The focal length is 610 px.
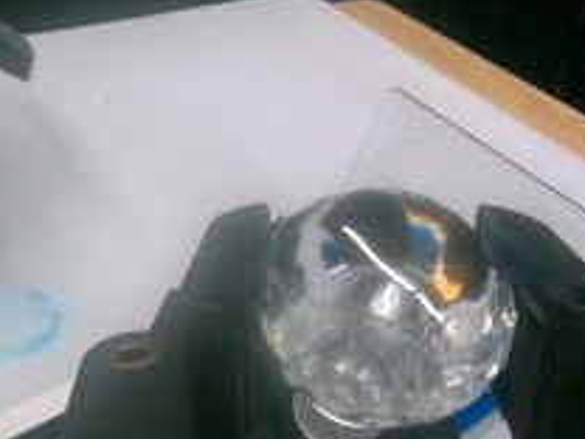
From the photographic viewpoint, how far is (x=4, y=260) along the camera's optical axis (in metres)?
0.321

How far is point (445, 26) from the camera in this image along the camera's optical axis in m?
1.530

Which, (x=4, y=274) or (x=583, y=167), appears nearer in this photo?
(x=4, y=274)

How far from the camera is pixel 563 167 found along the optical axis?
0.433 m

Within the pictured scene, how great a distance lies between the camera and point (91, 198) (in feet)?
1.195

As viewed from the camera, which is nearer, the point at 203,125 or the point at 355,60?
the point at 203,125

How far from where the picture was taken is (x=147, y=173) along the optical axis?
0.387 meters

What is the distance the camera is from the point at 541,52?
1.516 metres

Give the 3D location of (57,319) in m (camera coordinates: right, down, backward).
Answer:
(-0.111, 0.048, -0.295)

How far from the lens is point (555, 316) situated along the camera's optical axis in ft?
0.243

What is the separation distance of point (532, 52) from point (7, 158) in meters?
1.430

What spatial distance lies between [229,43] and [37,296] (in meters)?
0.310

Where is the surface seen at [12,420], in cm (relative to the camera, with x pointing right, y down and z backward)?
(-11.4, 8.2, -25.2)

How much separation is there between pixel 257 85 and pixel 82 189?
174 millimetres

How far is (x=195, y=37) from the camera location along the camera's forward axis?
21.22 inches

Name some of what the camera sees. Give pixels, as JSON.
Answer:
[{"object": "faceted crystal knob", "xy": [389, 294]}]

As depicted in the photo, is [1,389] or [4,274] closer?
[1,389]

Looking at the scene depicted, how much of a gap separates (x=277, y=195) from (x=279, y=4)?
30.7 centimetres
